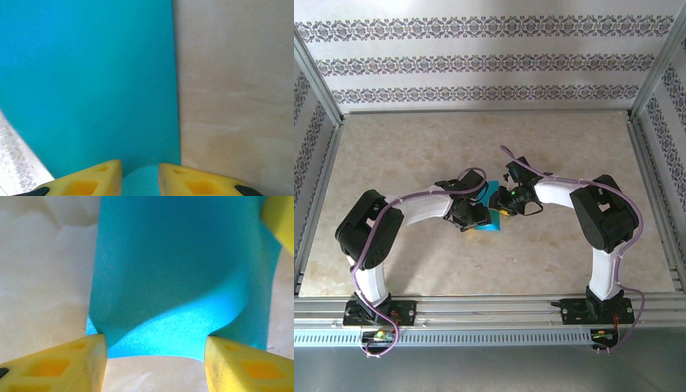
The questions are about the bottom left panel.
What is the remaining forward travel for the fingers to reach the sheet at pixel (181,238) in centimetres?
0.8 centimetres.

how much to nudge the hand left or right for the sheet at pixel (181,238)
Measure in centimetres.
0.9 centimetres right.

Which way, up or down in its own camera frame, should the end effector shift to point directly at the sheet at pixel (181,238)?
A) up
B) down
A

